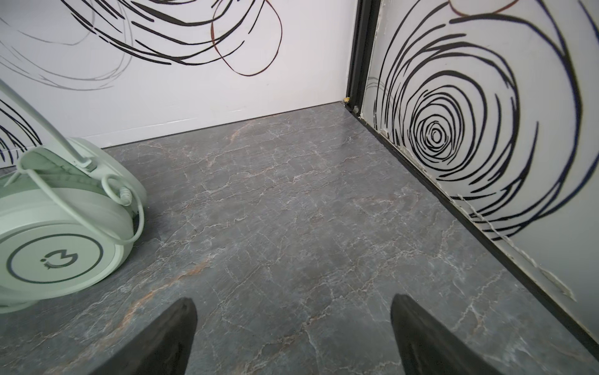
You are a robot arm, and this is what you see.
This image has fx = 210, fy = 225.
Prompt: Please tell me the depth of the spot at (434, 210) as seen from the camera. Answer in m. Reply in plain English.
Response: Measured from the camera, the spot at (434, 210) is 0.243 m away.

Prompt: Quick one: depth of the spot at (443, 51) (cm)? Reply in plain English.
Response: Seen from the camera, the spot at (443, 51) lies at a depth of 27.5 cm.

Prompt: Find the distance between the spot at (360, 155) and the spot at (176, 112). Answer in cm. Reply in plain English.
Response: The distance separating the spot at (360, 155) and the spot at (176, 112) is roughly 35.4 cm.

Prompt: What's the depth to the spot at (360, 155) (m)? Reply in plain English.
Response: The spot at (360, 155) appears at a camera distance of 0.321 m.

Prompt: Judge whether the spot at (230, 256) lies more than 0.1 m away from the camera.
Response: yes

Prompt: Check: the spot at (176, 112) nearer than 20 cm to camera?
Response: no

